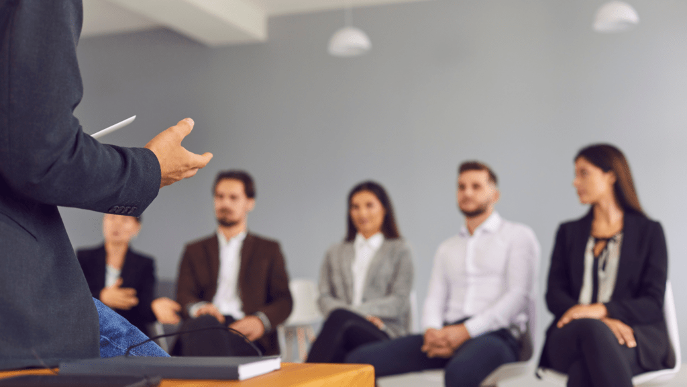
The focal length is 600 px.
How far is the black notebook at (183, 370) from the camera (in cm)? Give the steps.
Edge pixels: (59, 367), (280, 367)
Real size: about 26.3 cm
Size in pixels = 280 - 59 = 221 px
Depth = focal length * real size / size in pixels = 600 * 26.3 / 221 = 71.4 cm
